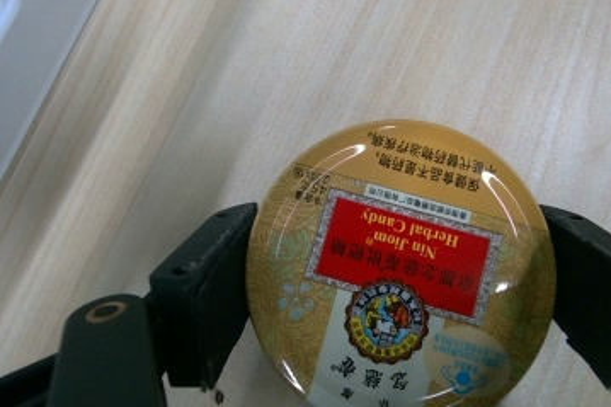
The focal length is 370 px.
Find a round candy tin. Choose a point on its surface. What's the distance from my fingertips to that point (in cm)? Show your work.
Where the fingertips would meet: at (394, 223), depth ≈ 11.2 cm
Round candy tin: at (402, 275), depth ≈ 8.3 cm
Forward = object depth - fingertip depth = 8.3 - 11.2 = -2.9 cm
Right of the fingertips ≈ -0.1 cm
Down from the fingertips ≈ 1.0 cm
Total distance = √(forward² + right² + down²) = √((-2.9)² + (-0.1)² + 1.0²) = 3.1 cm
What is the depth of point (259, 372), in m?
0.103
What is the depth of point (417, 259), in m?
0.084
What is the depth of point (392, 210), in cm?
7.2
